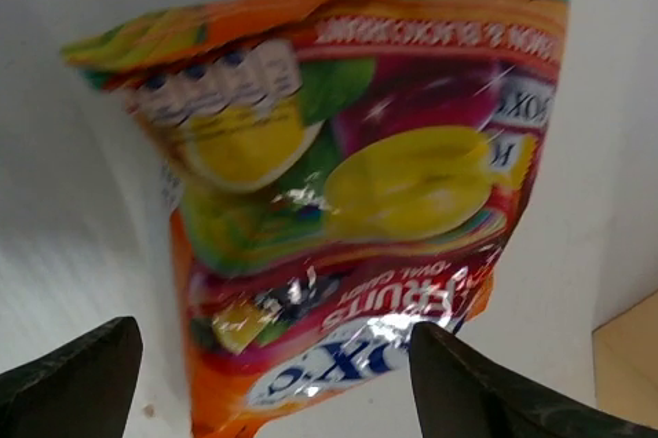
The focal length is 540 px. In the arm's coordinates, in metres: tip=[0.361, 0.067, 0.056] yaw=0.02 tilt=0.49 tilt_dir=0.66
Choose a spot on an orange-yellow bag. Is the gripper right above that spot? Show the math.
Orange-yellow bag: at (346, 124)
Spot straight below the gripper: (268, 327)
Gap right in the image ≈ 0.021 m
Gap up in the image ≈ 0.056 m
Image right, in the arm's axes = (cos(yaw), sin(yaw)) = (cos(0.02), sin(0.02)) = (1.000, 0.020)
Image up, in the arm's axes = (-sin(yaw), cos(yaw)) = (-0.020, 1.000)
Move = gap right * image right + gap up * image up = 0.021 * (1.000, 0.020) + 0.056 * (-0.020, 1.000) = (0.020, 0.056) m
New position = tip + move = (0.361, 0.067) + (0.020, 0.056) = (0.381, 0.123) m
Length of the move = sqrt(0.020^2 + 0.056^2) = 0.059 m
Lined up (within 0.02 m)? 0.059 >= 0.02, so no
